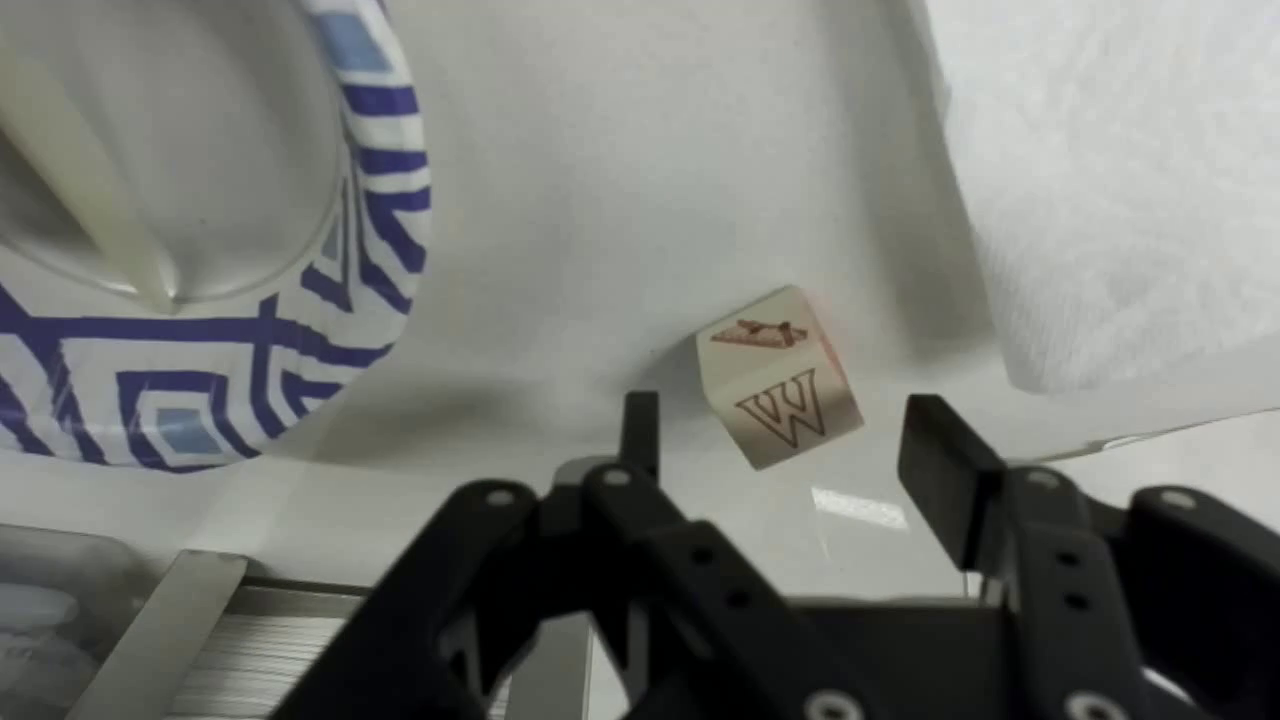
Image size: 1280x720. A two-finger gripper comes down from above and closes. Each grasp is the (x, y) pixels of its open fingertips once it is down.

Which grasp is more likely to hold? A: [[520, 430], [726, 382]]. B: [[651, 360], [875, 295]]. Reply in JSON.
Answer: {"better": "B", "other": "finger_hits_object"}

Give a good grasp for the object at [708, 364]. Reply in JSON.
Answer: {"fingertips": [[686, 399], [866, 312]]}

